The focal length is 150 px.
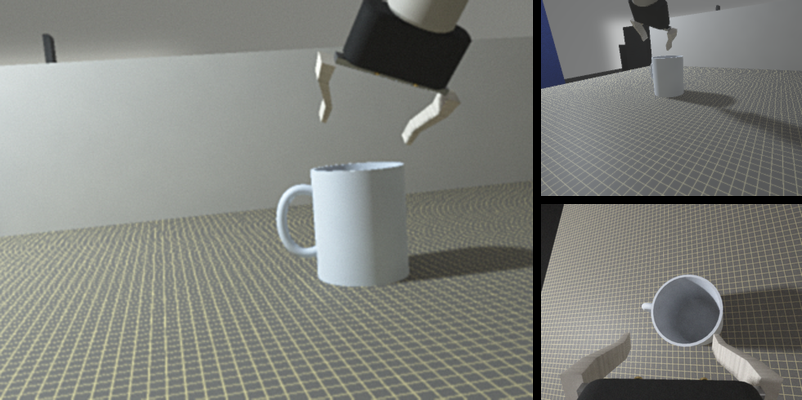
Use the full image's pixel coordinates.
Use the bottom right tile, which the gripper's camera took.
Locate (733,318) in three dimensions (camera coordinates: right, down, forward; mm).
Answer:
(108, 28, 255)

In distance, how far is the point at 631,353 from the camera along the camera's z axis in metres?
0.301

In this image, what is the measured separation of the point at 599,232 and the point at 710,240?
332 millimetres

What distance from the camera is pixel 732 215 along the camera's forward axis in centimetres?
30.8

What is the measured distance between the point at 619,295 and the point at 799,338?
1.146 feet

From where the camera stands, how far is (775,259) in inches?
10.17

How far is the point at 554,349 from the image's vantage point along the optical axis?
1.224ft

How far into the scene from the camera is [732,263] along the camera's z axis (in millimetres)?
281

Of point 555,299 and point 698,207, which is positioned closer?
point 698,207

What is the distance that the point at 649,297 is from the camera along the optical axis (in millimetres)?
321

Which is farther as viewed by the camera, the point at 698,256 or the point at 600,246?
the point at 600,246

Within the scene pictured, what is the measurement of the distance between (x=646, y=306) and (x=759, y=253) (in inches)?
8.97

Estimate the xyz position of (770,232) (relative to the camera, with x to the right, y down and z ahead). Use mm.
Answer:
(184, -130, 274)

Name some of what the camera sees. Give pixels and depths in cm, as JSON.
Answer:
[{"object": "mug", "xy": [687, 311], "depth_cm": 28.2}]

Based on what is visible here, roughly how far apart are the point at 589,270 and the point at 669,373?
344mm

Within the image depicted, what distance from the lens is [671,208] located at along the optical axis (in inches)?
14.49

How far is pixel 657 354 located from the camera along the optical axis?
28.2 cm

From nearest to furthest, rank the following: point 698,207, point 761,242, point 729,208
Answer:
point 761,242, point 729,208, point 698,207
